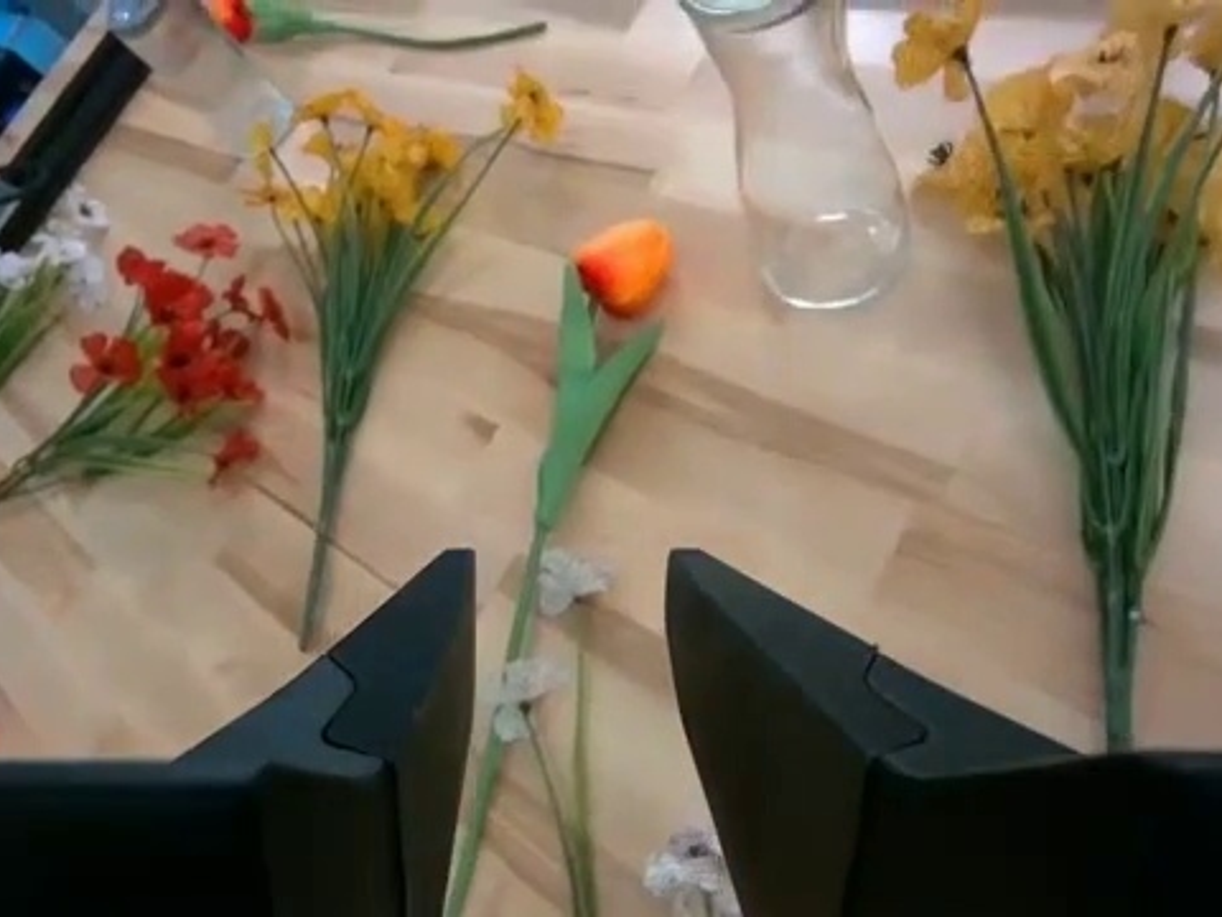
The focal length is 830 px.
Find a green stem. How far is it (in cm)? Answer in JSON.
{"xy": [520, 635], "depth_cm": 32.7}
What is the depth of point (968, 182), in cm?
29.1
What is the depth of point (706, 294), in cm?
35.2
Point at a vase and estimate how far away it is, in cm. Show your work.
Location: (818, 182)
Edge pixels: (736, 161), (874, 122)
Apparent span = sqrt((874 - 736)^2 + (161 - 122)^2) = 143 px
Actual span ≈ 4.7 cm
Distance = focal length * actual span / apparent span = 830 * 4.7 / 143 = 27.3 cm
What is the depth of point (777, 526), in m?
0.298
